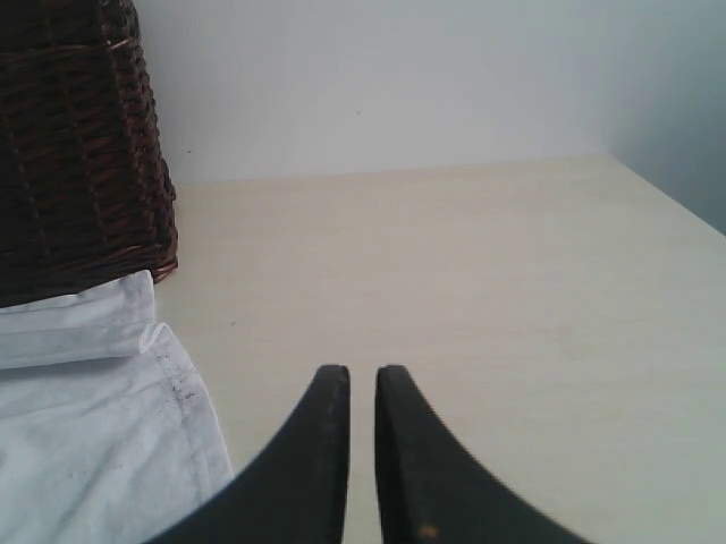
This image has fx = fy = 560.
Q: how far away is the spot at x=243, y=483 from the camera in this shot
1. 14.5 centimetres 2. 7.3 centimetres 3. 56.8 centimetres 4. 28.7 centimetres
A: 2
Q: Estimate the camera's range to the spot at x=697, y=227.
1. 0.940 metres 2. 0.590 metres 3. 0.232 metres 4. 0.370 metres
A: 2
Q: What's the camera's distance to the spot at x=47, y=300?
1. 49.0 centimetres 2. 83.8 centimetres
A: 1
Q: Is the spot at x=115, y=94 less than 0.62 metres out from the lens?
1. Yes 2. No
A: 1
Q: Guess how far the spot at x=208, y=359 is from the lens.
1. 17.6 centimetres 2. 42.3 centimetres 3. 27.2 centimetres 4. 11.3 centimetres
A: 2
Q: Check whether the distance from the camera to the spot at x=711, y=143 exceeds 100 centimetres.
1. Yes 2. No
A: 2
